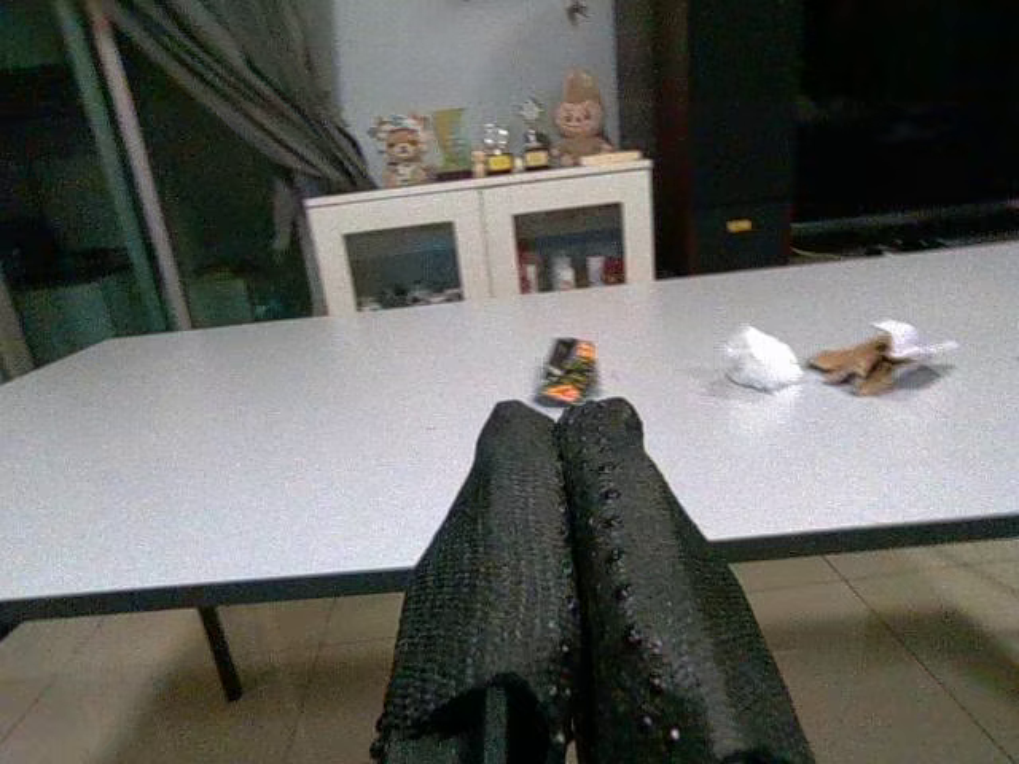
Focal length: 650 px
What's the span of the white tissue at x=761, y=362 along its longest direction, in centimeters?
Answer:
6.9 centimeters
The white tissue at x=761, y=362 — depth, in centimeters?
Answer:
54.1 centimeters
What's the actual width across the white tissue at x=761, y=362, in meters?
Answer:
0.044 meters
